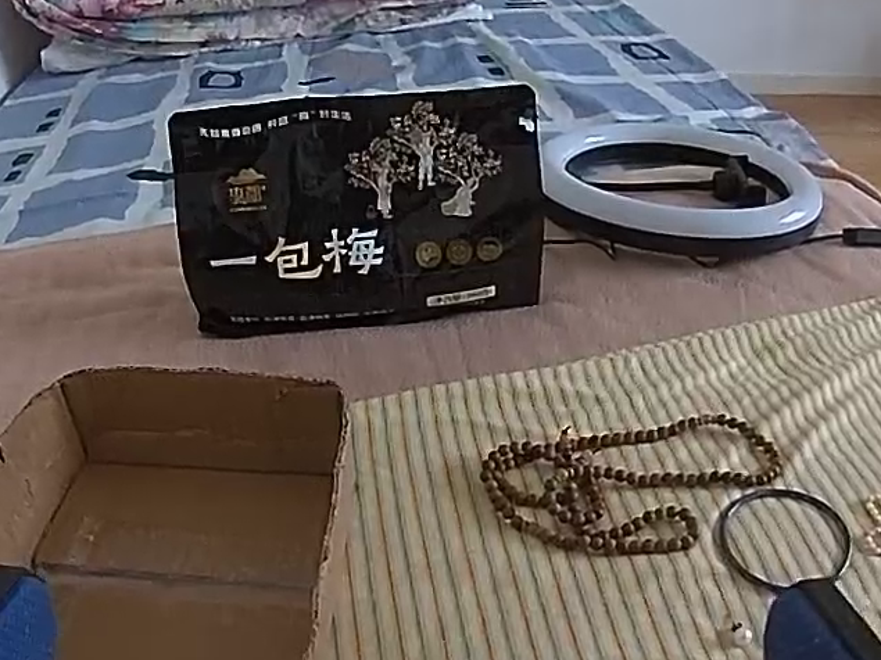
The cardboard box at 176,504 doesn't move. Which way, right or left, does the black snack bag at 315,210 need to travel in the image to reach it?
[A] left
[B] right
[A] left

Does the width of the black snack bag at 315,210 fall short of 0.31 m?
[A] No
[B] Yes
[B] Yes

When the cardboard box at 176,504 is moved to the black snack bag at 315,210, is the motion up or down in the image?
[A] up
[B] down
[A] up

